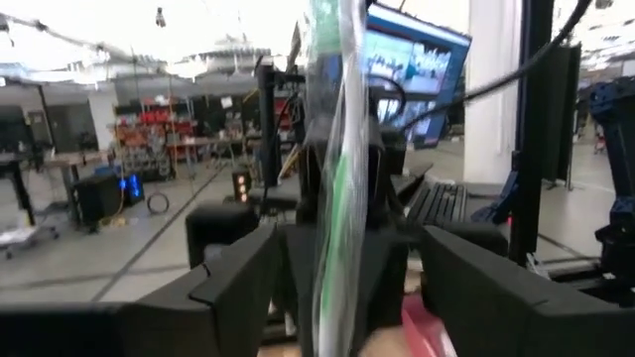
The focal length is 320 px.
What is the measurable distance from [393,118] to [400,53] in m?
0.195

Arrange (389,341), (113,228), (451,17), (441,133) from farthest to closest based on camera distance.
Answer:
(113,228), (451,17), (441,133), (389,341)

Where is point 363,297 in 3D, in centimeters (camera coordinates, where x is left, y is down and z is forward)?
(-2.0, 5.3, 14.8)

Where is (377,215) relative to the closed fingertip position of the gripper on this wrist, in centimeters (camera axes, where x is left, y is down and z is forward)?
(-2.5, 0.2, 8.8)

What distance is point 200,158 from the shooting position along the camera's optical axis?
521.6 centimetres

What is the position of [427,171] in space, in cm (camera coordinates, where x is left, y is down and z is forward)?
(-40.3, -4.0, 121.3)

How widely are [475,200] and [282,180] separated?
622 millimetres

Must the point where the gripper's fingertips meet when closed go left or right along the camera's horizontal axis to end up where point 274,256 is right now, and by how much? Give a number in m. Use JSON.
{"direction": "left", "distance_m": 0.024}

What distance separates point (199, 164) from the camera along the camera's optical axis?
5299 millimetres

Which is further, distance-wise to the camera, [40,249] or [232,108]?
[232,108]

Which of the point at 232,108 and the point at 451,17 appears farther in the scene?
the point at 232,108

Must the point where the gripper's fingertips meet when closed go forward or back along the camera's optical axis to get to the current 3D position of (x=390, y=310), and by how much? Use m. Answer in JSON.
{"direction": "forward", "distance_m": 0.073}

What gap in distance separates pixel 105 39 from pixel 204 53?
4.233 ft

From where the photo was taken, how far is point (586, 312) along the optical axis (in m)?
0.049

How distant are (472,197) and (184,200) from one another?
4350mm

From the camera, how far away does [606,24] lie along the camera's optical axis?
3708 mm

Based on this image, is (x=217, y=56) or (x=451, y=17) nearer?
(x=451, y=17)

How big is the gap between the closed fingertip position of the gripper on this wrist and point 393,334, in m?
0.518

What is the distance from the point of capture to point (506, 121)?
319.4cm

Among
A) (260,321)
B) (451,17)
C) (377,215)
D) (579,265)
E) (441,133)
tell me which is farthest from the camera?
(451,17)

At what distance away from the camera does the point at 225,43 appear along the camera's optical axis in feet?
15.918

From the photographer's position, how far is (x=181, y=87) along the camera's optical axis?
4886 mm

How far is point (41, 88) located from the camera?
163.88 inches

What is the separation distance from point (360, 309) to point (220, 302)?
3.75 inches

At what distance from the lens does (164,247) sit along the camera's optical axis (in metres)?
3.143

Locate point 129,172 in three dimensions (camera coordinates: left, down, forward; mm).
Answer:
(2870, -143, 4802)

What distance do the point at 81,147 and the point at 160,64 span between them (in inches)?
62.99
